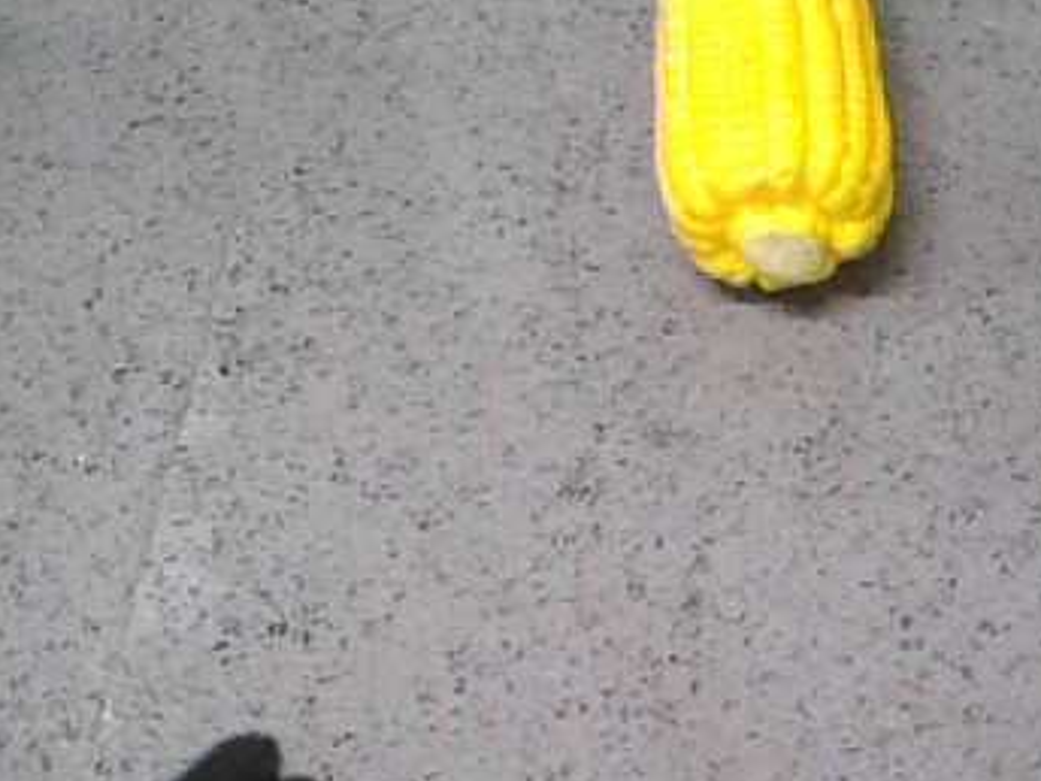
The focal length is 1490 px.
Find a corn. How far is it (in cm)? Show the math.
Pixel: (773, 116)
Edges: (658, 21), (873, 21)
Span in pixels = 873 - 658 = 215 px
Actual span ≈ 4.9 cm
Distance from the camera = focal length * actual span / span in pixels = 1490 * 4.9 / 215 = 34.0 cm
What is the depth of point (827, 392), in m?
0.322
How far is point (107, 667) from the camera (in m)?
0.285
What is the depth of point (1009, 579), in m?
0.295
